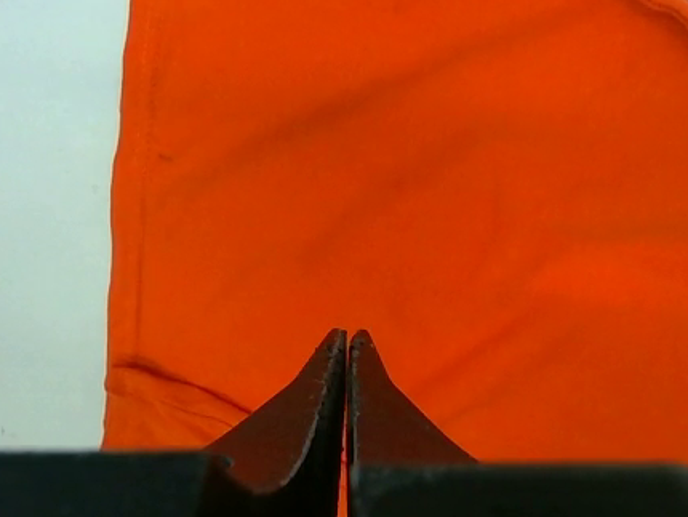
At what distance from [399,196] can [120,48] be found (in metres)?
0.151

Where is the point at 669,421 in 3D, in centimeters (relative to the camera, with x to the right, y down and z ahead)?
(13.3, 6.6, 24.5)

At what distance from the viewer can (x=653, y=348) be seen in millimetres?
241

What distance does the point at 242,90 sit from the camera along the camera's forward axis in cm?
28.0

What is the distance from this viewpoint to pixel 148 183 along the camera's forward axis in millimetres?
309

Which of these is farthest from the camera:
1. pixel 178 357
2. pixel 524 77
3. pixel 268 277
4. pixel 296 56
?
pixel 178 357

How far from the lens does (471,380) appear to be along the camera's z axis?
0.272 meters

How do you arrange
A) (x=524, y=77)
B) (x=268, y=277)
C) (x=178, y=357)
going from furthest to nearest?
(x=178, y=357), (x=268, y=277), (x=524, y=77)

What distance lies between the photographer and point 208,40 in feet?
0.920

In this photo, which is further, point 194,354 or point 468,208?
point 194,354

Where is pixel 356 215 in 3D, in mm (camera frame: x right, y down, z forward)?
(5, -19, 274)

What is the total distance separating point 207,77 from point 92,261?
0.396 feet

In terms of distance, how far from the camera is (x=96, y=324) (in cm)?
34.4

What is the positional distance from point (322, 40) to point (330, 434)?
20.6cm

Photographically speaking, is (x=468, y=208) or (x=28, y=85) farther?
(x=28, y=85)

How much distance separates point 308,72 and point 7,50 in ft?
0.549

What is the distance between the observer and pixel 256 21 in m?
0.270

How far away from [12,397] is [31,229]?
0.363ft

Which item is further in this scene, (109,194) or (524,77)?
(109,194)

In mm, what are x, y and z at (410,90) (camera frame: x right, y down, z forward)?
(27, -68, 253)

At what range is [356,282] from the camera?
0.282m

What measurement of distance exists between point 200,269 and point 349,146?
0.099 metres

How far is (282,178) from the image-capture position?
282 millimetres
